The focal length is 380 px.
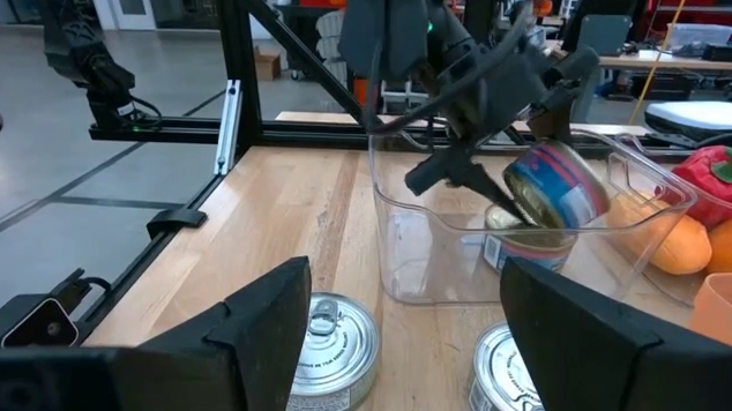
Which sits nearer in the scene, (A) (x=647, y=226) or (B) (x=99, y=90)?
(A) (x=647, y=226)

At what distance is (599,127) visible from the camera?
2.422ft

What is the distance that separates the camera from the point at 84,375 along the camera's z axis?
35 millimetres

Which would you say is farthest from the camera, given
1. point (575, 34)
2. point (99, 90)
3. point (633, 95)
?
point (633, 95)

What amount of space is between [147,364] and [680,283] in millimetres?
459

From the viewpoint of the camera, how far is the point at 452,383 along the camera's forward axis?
10.44 inches

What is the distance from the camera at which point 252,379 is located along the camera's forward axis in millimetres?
66

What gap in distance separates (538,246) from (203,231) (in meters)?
0.342

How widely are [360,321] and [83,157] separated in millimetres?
2870

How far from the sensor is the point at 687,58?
1.936 meters

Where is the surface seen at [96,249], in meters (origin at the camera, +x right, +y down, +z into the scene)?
(-1.177, 0.194, 1.627)

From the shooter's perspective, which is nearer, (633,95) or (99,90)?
(99,90)

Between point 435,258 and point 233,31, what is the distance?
17.47 inches

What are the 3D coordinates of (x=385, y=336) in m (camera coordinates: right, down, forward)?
(0.015, 0.105, 0.300)

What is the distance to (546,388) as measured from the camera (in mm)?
82

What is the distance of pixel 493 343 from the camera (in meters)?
0.254

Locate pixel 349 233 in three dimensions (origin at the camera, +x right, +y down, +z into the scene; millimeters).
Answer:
(-19, 32, 421)

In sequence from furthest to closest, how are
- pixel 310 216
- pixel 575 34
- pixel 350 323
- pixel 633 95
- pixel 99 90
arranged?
pixel 633 95
pixel 575 34
pixel 99 90
pixel 310 216
pixel 350 323

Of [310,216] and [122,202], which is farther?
[122,202]

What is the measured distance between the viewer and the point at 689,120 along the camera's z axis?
1.548m

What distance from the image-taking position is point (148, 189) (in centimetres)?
208.0
